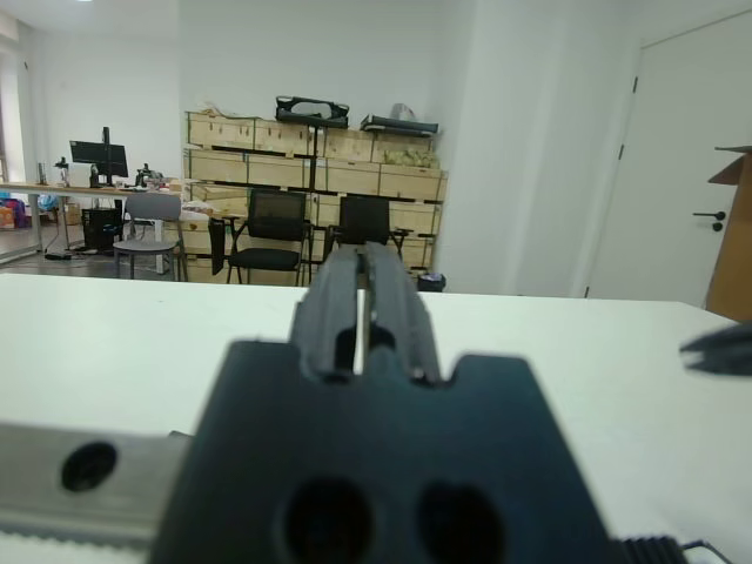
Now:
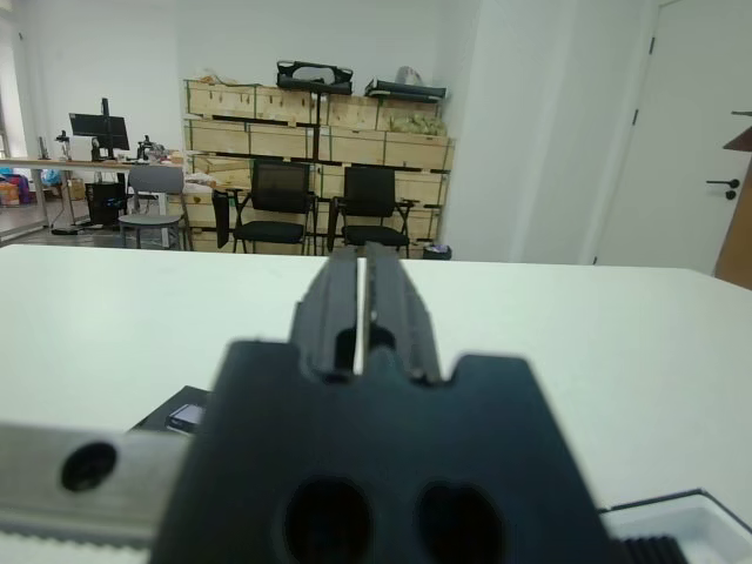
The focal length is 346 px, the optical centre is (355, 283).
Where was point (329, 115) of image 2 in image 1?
[326, 148]
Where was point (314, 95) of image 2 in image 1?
[311, 129]
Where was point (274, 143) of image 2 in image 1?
[271, 173]
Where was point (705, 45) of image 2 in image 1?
[687, 84]
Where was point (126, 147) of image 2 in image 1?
[125, 174]
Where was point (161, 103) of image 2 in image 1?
[162, 134]
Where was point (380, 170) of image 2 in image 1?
[375, 200]
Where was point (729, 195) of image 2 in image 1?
[715, 227]
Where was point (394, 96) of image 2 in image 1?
[388, 131]
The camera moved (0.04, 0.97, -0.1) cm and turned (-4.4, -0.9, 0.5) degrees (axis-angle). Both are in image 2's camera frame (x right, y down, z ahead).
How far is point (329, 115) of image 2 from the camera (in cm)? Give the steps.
In image 1: (326, 148)
Lens distortion: small
With the camera's turn undone = (326, 148) rotated by (4.4, 0.9, -0.5) degrees = (329, 117)
Shift in y = 117 - 115 = 2 px, too small to triangulate
Depth: about 284.9 cm
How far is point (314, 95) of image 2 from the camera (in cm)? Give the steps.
In image 1: (311, 129)
Lens distortion: small
With the camera's turn undone = (311, 129) rotated by (4.4, 0.9, -0.5) degrees = (313, 97)
Shift in y = 97 - 95 = 2 px, too small to triangulate
Depth: about 277.2 cm
